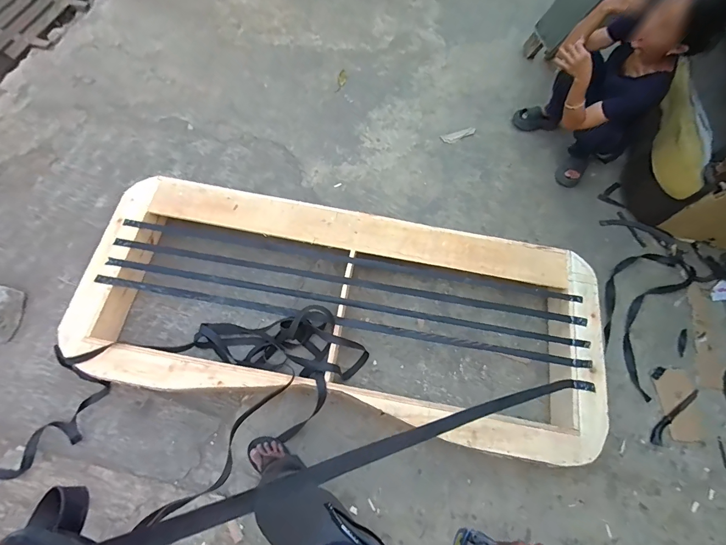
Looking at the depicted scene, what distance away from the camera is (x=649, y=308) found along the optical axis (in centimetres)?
144.3

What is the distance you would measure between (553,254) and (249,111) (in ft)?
4.999

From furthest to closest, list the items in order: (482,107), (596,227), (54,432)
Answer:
(482,107)
(596,227)
(54,432)

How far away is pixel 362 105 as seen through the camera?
70.73 inches

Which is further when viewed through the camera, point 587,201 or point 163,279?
point 587,201

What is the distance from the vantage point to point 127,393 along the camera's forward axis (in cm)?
125.6

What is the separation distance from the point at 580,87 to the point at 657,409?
1.194 metres

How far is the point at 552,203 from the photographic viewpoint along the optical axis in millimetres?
1592

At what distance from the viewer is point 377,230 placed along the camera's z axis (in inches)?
54.40

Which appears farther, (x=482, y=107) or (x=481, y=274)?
(x=482, y=107)

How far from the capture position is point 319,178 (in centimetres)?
164.9

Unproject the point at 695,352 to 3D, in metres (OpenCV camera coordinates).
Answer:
(1.290, 0.310, 1.379)

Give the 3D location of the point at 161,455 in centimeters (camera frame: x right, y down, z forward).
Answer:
(-66.8, 60.8, 118.0)

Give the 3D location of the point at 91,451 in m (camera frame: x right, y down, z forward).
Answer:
(-0.896, 0.593, 1.176)

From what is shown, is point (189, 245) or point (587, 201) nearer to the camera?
point (189, 245)

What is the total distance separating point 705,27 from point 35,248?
2.440m

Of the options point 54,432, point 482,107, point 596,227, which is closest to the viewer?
point 54,432

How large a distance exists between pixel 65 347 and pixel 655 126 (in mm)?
2429

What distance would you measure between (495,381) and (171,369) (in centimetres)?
113.5

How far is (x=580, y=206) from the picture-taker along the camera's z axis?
1.591m

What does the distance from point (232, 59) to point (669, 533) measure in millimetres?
2732

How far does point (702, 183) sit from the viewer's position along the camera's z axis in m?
1.315

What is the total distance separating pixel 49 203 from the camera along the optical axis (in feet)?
4.864
